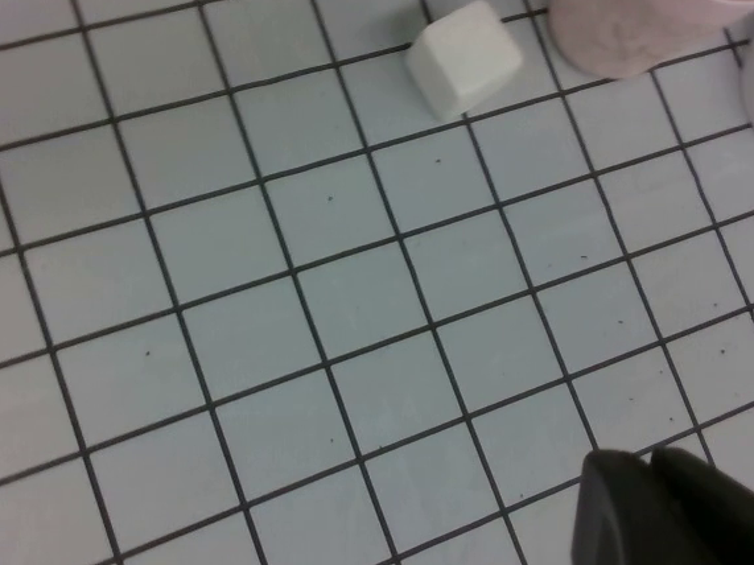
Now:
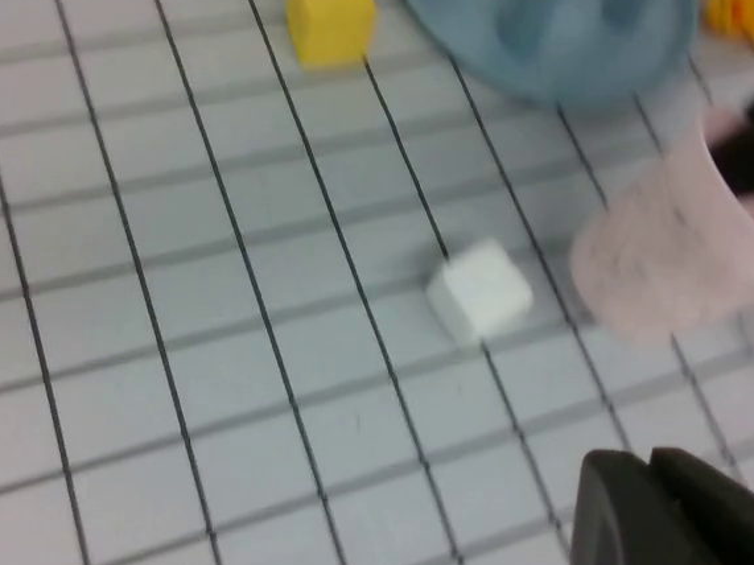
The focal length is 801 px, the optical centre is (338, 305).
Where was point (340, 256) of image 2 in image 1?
[311, 20]
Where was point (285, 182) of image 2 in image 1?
out of view
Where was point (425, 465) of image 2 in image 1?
[400, 236]
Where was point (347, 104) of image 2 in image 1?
out of view
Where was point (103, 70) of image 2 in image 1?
out of view
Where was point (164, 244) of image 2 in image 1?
[118, 8]
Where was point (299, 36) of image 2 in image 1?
out of view
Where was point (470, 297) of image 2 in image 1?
[452, 62]
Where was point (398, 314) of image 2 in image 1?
[375, 84]
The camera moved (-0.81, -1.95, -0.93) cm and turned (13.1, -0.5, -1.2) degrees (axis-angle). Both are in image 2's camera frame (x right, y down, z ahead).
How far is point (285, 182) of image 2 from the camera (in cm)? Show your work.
In image 1: out of view, so can't triangulate
Estimated depth ≈ 41.5 cm
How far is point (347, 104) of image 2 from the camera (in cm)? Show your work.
In image 1: out of view, so can't triangulate
Estimated depth ≈ 44.6 cm
